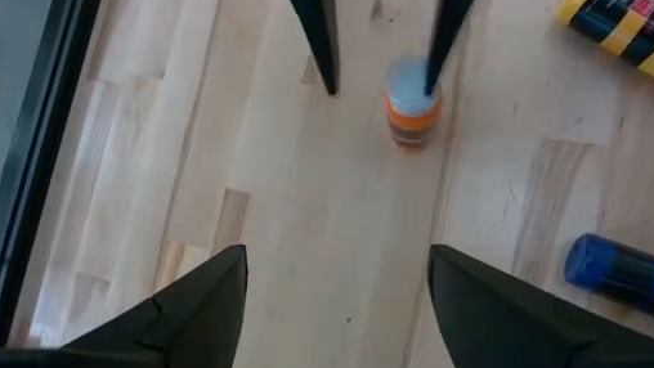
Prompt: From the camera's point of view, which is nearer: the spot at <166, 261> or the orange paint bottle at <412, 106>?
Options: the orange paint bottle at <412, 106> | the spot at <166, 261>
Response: the orange paint bottle at <412, 106>

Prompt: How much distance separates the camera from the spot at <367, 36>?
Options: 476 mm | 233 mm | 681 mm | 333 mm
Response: 333 mm

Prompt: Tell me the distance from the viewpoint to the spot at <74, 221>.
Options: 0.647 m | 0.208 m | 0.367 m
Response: 0.367 m

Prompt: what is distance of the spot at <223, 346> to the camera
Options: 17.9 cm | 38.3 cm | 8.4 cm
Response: 8.4 cm

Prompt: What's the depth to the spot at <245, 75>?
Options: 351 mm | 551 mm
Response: 351 mm

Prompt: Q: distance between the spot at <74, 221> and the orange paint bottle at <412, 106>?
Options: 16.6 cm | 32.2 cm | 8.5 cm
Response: 32.2 cm

